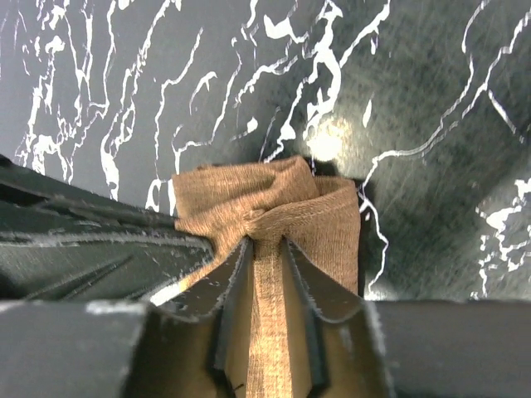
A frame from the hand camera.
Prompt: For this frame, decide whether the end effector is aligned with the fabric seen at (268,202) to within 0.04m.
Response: yes

